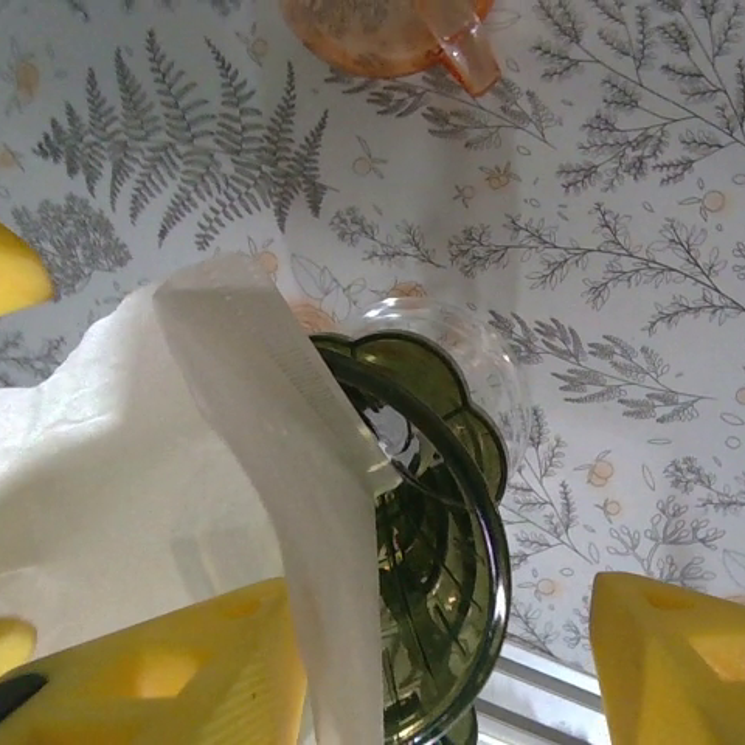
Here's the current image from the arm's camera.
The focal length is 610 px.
The pink cup seen at (x=385, y=24) - up or down from the gripper's centerline in the wrist image?
Answer:
up
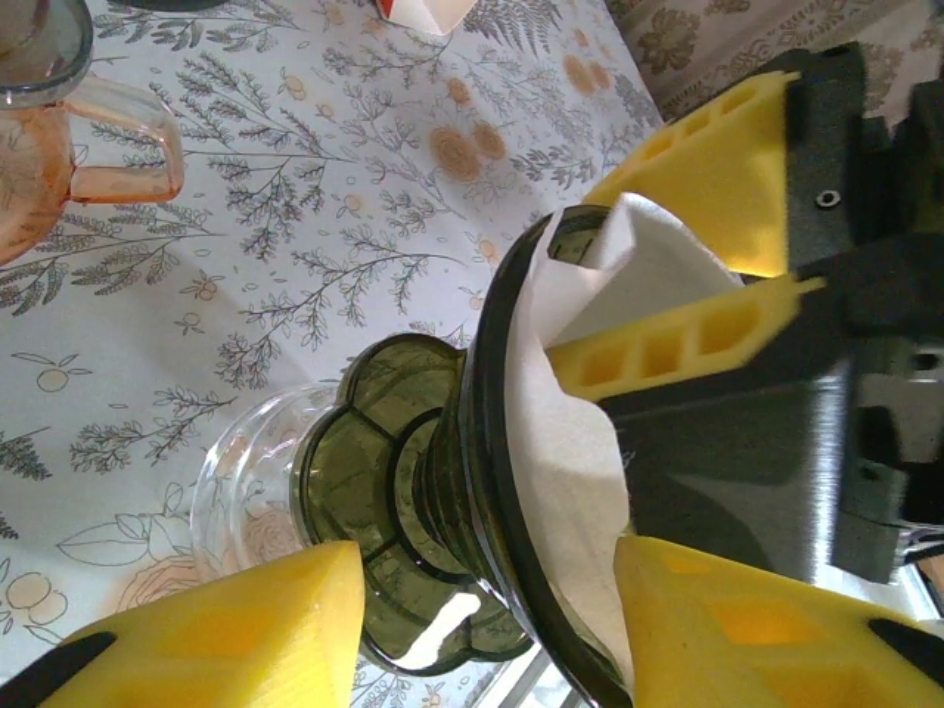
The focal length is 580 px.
The white coffee filter seen at (x=590, y=443) - up or down from the gripper's centerline in the wrist image?
Answer:
up
